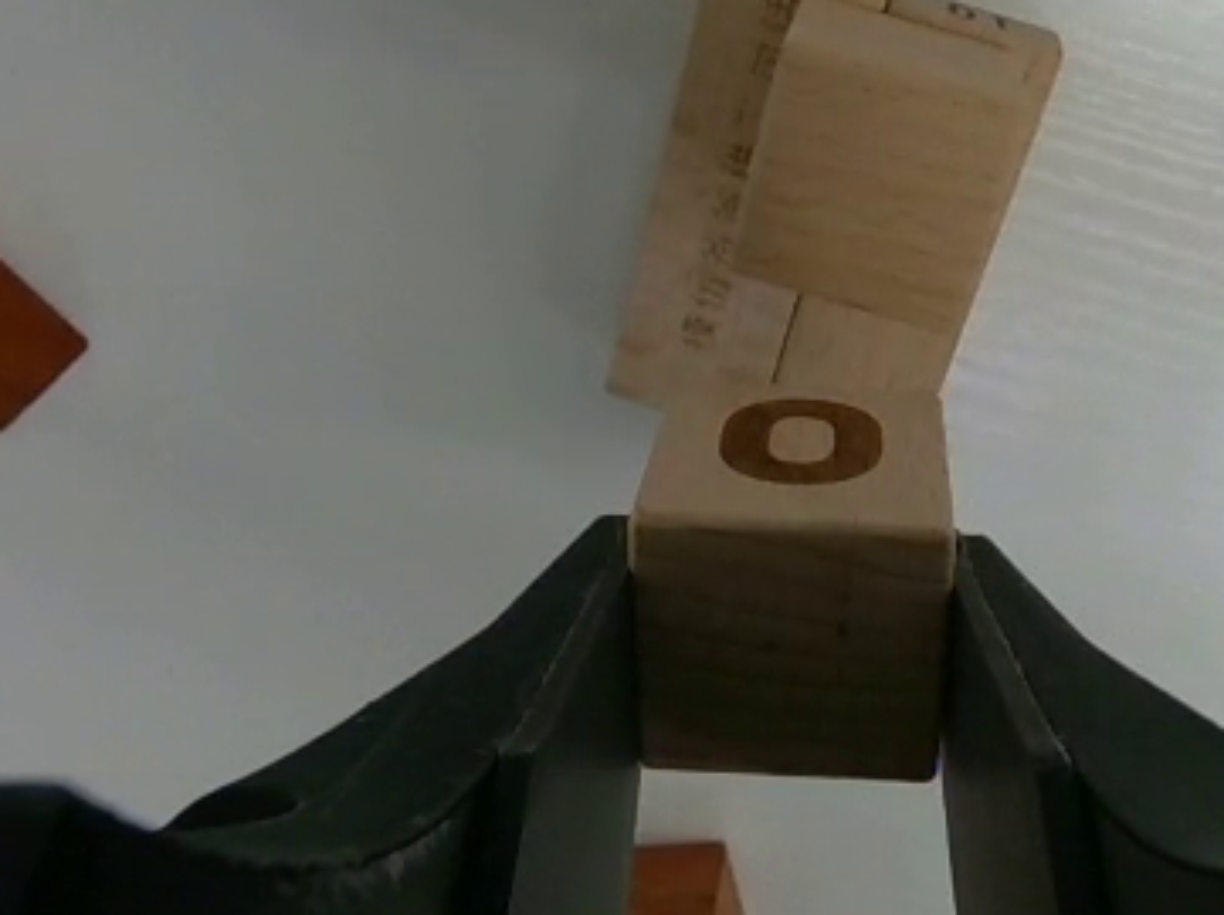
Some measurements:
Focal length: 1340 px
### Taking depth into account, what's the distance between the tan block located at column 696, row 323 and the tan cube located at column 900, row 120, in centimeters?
About 6.0 centimeters.

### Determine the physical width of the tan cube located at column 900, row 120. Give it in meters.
About 0.029 meters.

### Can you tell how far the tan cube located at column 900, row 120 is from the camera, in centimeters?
About 15.2 centimeters.

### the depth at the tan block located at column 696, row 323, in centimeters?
About 20.0 centimeters.

